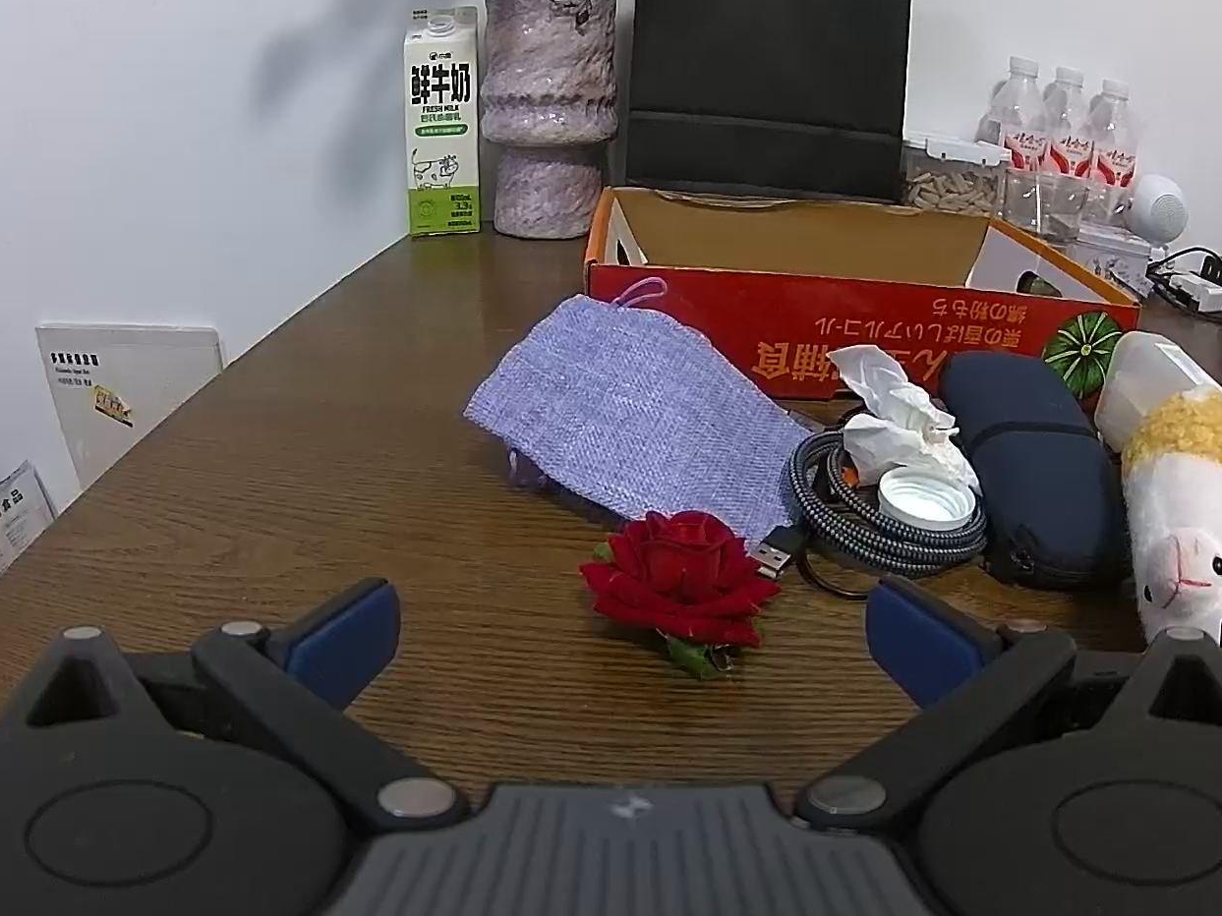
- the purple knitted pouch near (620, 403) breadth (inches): 5.2
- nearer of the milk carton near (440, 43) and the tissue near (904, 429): tissue
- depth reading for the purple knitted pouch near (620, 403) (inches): 12.1
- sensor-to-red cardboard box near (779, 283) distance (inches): 14.2
